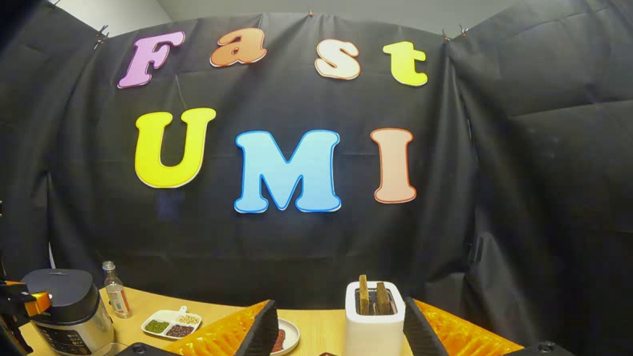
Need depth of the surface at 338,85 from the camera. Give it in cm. 92.6 cm
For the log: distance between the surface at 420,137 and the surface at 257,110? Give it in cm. 61.4 cm
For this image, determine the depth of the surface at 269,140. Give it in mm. 867 mm
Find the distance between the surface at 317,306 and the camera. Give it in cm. 79.5 cm
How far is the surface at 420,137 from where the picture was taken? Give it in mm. 914 mm
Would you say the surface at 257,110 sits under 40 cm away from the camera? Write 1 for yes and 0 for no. 0
